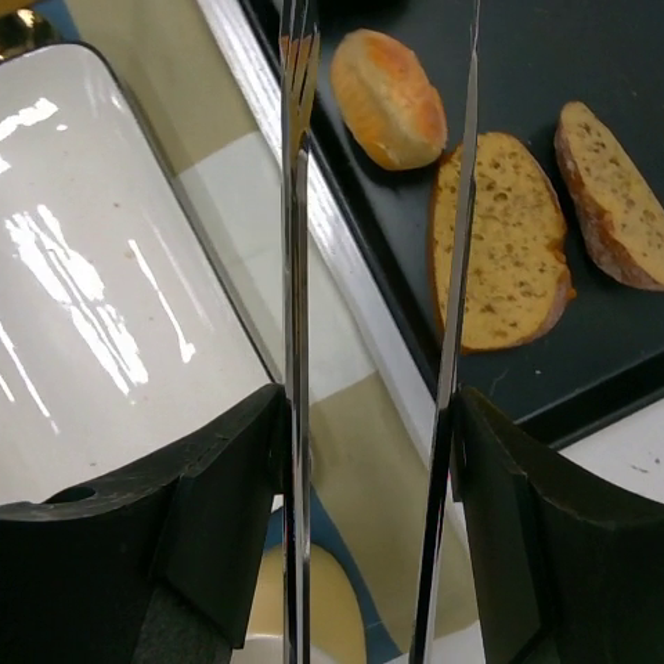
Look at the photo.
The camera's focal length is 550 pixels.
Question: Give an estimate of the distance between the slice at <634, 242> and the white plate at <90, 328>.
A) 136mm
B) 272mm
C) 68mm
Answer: B

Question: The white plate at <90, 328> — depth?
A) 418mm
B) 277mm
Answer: B

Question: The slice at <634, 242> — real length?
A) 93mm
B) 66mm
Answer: A

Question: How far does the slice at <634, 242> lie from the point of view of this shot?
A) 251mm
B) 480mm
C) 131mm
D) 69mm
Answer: A

